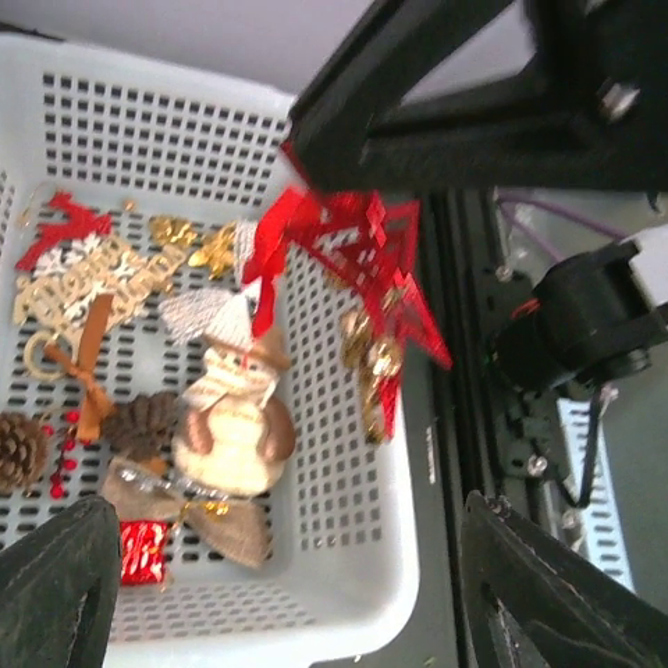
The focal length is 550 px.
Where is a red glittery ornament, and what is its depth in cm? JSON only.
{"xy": [142, 536], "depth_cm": 29.8}
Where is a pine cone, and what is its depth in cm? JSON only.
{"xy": [3, 455], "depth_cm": 29.6}
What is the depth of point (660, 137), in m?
0.100
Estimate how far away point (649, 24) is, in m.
0.088
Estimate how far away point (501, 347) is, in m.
0.455
